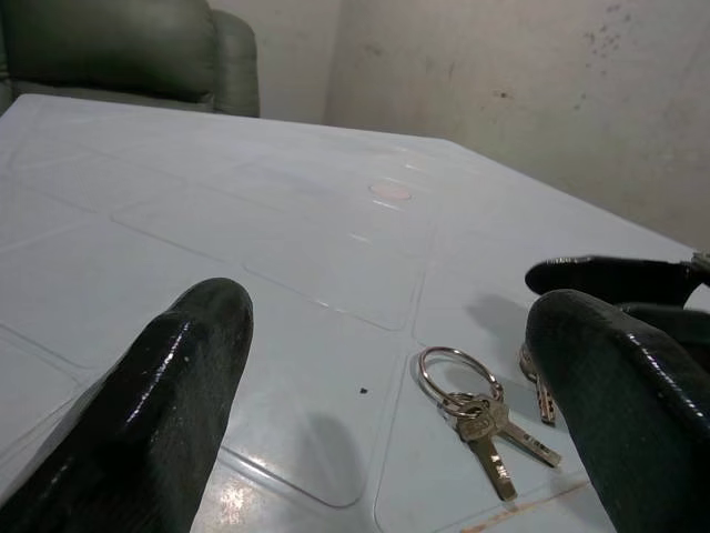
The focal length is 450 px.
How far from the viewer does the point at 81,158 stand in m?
0.426

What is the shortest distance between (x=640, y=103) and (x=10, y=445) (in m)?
1.041

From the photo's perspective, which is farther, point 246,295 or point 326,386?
point 326,386

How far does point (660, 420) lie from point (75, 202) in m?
0.374

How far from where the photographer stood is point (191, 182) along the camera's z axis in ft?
1.384

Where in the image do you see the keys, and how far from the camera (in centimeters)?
[479,414], 19.5 centimeters

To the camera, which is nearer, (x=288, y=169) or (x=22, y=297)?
(x=22, y=297)

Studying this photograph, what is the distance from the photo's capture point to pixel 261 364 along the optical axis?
20.7 centimetres

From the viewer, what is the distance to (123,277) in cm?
25.2

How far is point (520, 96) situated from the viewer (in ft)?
3.496

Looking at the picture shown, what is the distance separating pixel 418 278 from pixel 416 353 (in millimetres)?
95

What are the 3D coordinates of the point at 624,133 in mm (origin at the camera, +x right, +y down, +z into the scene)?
(514, -258, 889)

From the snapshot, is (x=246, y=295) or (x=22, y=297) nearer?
(x=246, y=295)

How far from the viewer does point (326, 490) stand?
0.155m

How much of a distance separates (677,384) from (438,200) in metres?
0.477

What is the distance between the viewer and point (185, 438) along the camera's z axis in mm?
67

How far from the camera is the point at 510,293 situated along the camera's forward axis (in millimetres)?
331

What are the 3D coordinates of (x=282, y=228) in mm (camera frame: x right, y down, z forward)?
(-65, -29, 360)
